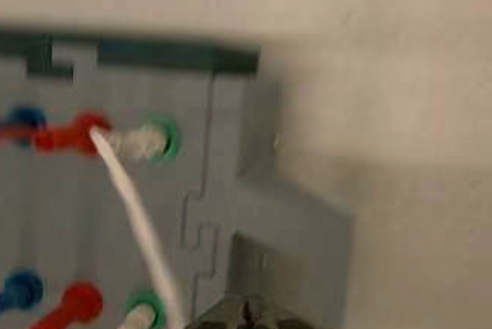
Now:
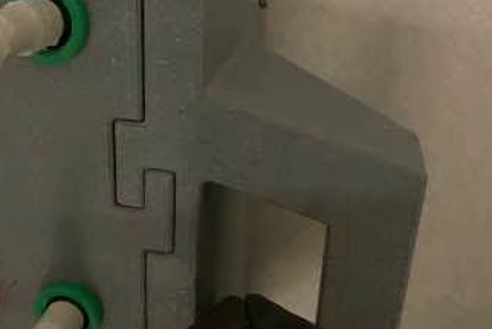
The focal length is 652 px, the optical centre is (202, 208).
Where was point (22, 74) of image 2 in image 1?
[139, 168]
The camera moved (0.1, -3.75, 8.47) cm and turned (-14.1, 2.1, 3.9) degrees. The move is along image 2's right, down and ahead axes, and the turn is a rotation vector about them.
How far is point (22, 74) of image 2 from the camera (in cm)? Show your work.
Same point in image 1: (139, 168)
Lens distortion: small
Without the rotation = (139, 168) rotated by (14.1, -2.1, -3.9) degrees = (103, 6)
Shift in x = 103 - 22 = 81 px
Pixels from centre = 103 - 202 = -99 px
Depth = (focal length × move right - pixels from centre × move ahead) / shift = (652 × 0.1 - (-99) × 8.47) / 81 = (65.2 - (-838.53)) / 81 = 903.73 / 81 = 11.2 cm
